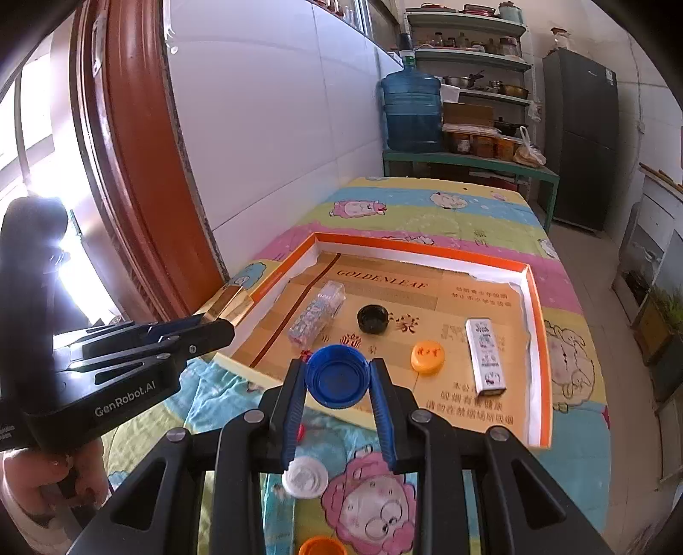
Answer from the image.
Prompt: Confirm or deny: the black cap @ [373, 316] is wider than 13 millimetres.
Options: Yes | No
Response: Yes

